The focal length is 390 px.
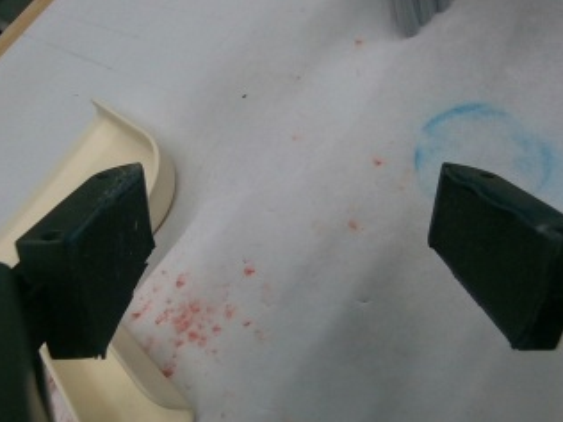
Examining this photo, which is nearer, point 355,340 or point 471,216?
point 471,216

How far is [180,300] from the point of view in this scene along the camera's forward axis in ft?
0.535

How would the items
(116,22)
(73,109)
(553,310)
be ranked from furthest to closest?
(116,22) > (73,109) > (553,310)

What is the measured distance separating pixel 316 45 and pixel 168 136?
0.304ft

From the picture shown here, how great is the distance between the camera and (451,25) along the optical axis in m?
0.177

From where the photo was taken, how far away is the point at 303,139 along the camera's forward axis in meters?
0.178

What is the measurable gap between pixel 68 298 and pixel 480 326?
0.116 metres

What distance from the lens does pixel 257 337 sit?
145 mm

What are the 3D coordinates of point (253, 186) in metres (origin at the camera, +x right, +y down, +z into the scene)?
(-0.013, -0.011, 0.176)

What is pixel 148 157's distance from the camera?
0.660 feet

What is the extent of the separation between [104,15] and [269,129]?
211 millimetres

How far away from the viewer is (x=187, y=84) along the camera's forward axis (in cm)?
22.5

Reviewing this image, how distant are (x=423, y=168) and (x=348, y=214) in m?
0.034

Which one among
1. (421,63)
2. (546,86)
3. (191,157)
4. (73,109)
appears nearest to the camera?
(546,86)

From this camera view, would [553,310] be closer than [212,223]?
Yes

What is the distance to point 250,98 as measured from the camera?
202mm

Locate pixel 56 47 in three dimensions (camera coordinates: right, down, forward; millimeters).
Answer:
(-182, -133, 306)

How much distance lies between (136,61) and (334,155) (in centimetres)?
16.6

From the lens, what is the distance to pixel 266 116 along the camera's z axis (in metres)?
0.192

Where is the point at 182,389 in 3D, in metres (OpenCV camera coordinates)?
(-0.038, 0.068, 0.146)

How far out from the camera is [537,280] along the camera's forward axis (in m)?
0.069

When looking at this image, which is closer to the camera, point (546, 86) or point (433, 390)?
point (433, 390)

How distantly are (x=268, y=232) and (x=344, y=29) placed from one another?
0.380 feet
